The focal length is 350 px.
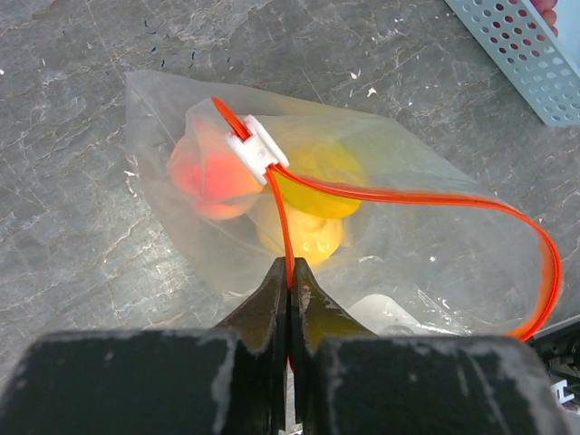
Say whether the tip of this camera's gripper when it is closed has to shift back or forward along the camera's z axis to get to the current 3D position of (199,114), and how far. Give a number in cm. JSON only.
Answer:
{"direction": "forward", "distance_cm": 17.4}

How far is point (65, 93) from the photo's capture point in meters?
0.302

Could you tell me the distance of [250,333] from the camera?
74 millimetres

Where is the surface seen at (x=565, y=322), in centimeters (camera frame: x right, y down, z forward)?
(37.0, 14.5, 48.1)

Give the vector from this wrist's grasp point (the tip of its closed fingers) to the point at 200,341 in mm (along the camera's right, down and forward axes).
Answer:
(-7, -7, -116)

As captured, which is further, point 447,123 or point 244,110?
point 447,123

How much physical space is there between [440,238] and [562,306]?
223mm

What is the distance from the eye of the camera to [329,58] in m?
0.348

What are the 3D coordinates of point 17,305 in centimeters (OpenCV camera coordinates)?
(-25.5, 8.2, 32.0)

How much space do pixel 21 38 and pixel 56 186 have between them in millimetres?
123

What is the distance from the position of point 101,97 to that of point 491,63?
1.324ft

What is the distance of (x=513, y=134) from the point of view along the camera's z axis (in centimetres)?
41.2

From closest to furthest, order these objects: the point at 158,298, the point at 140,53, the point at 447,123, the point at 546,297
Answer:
the point at 140,53, the point at 158,298, the point at 447,123, the point at 546,297

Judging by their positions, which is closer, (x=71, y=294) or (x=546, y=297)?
(x=71, y=294)

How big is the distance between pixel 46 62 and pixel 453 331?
51.1cm

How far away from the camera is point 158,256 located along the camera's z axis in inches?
13.45

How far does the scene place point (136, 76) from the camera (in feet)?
1.024

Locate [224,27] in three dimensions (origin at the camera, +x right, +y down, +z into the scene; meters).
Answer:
(-0.065, -0.174, 0.322)

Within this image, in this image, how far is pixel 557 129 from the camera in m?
0.424

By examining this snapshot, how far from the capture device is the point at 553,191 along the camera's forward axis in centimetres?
43.8

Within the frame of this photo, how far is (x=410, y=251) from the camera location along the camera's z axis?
1.329 feet

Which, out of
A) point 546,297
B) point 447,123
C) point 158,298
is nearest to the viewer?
point 158,298

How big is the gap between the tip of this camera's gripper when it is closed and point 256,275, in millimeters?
222

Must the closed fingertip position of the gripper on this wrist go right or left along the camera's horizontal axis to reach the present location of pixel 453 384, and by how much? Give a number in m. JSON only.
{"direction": "right", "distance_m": 0.016}

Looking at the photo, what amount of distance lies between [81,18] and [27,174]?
5.56 inches

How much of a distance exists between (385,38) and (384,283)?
262 mm

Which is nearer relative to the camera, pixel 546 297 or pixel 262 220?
pixel 262 220
